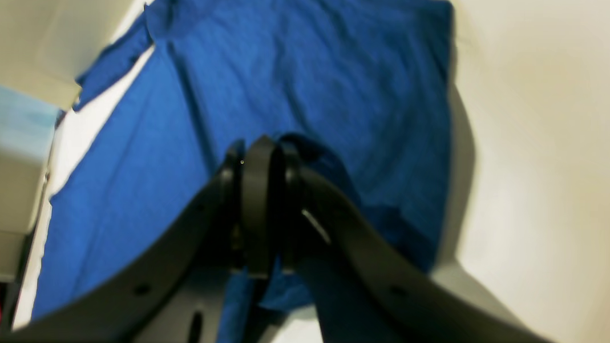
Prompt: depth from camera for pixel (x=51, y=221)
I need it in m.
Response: About 0.549 metres

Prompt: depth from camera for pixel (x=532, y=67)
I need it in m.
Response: About 0.152 metres

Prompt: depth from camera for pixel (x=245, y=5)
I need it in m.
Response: About 0.315 metres

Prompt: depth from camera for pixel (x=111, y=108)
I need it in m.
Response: About 0.534 metres

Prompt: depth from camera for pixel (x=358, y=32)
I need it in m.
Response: About 0.214 metres

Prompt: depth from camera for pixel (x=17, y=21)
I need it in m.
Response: About 0.566 metres

